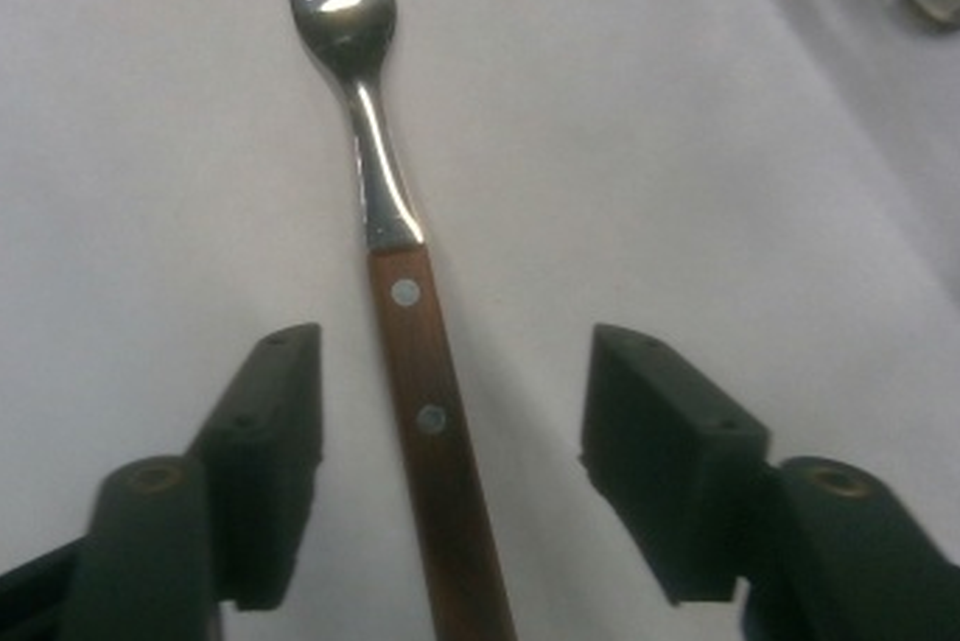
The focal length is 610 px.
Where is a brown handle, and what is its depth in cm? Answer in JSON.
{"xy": [463, 580], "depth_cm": 9.9}
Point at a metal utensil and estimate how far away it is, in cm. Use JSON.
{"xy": [415, 334], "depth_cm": 12.7}
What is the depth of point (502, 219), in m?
0.140
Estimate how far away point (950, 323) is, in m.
0.137
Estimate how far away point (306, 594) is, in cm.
13.2
